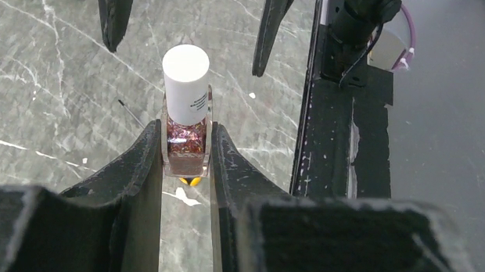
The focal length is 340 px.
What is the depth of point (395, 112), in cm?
49.3
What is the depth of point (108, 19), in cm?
14.7
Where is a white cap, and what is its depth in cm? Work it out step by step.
Position in the image: (185, 63)
Edges: (165, 85), (207, 85)
Size in pixels = 207 - 165 = 42 px
Physical size: about 1.4 cm
Distance from the camera = focal length * physical size / size in pixels = 340 * 1.4 / 42 = 11.3 cm
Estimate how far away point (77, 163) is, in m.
0.418
